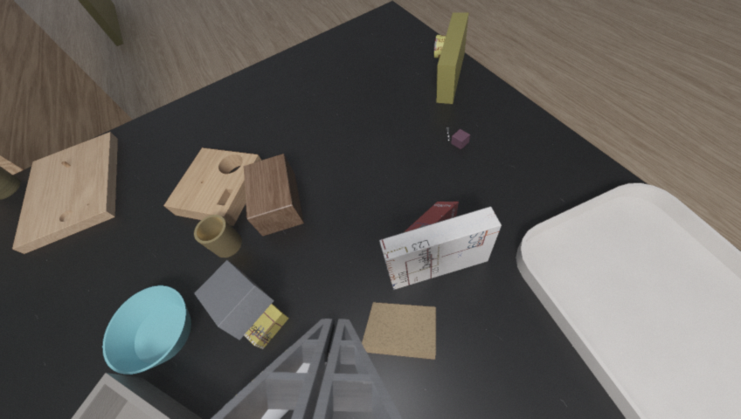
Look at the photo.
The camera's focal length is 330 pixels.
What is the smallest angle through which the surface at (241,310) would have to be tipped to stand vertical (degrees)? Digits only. 23
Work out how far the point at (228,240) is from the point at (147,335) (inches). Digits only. 6
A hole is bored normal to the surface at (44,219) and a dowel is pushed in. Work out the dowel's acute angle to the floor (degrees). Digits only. 90
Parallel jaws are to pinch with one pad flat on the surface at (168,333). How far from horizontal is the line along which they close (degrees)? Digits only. 90
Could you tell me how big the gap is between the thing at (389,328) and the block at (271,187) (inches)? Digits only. 6
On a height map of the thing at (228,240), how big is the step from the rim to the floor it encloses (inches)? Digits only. 2
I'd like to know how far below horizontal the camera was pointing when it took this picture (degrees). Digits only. 57
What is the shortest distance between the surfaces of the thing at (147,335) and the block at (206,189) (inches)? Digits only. 5
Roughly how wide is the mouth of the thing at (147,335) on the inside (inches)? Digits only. 4
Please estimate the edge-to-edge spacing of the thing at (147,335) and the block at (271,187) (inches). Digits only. 5
